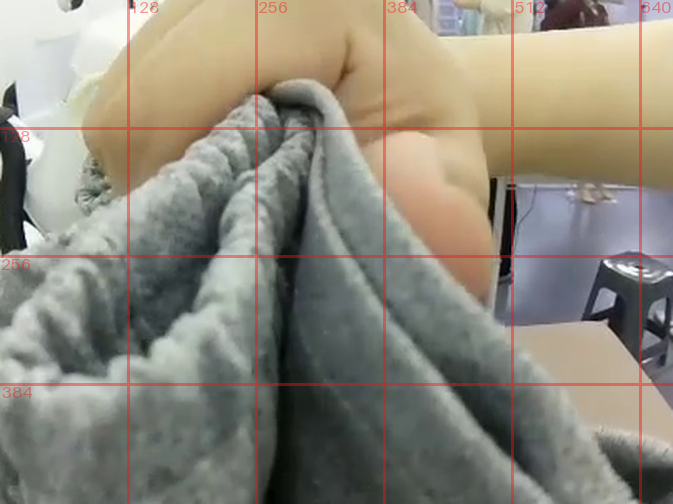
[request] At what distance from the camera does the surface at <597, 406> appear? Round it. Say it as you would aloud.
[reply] two feet
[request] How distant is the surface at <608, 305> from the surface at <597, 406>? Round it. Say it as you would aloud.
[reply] six feet
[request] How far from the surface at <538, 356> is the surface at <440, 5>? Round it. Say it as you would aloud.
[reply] fifteen feet
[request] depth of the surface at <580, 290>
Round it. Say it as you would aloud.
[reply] ten feet
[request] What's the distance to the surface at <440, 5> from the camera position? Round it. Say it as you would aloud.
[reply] sixteen feet
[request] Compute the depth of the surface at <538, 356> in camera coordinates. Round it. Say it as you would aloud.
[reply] three feet
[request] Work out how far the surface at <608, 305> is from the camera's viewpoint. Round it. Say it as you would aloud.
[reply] eight feet
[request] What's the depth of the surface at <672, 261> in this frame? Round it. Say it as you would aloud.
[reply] ten feet
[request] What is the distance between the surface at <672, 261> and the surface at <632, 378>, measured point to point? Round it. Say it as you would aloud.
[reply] nine feet
